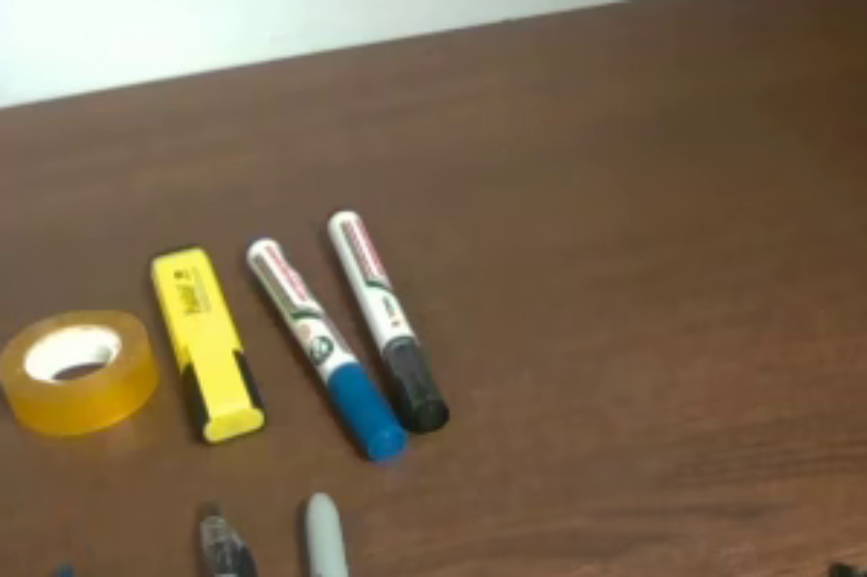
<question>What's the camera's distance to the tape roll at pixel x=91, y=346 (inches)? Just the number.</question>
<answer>14.5</answer>
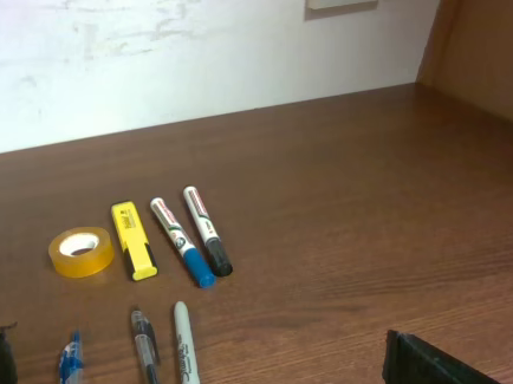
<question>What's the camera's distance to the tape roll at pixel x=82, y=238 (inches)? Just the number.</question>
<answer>14.6</answer>
